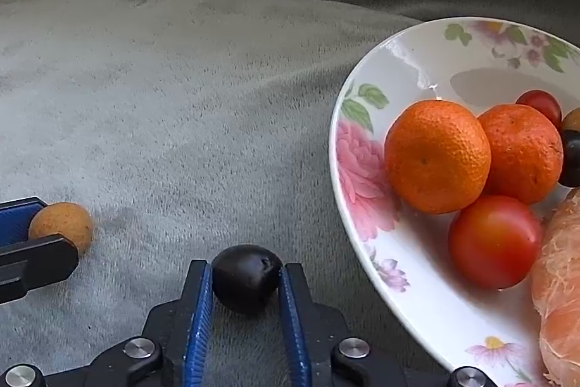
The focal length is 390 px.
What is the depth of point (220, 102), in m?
0.19
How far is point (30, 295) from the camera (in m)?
0.14
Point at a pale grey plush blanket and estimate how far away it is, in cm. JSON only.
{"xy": [173, 107], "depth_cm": 19.3}
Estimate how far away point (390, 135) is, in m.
0.12
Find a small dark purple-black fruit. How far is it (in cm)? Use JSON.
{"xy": [246, 271], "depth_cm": 12.0}
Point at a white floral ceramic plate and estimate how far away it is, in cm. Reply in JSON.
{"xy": [475, 62], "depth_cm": 15.7}
